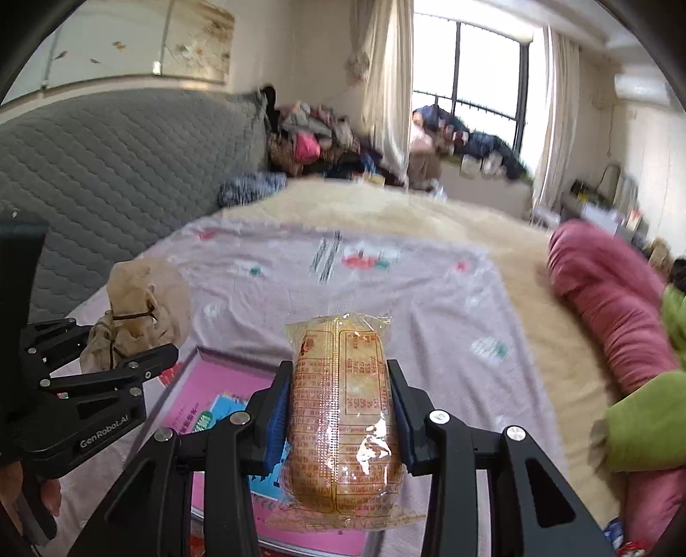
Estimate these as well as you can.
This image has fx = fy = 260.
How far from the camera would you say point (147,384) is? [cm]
31.4
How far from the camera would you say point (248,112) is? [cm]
114.7
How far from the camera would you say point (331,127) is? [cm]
158.1
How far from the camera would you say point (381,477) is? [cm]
6.9
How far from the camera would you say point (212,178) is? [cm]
96.5
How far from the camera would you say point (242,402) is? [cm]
31.9
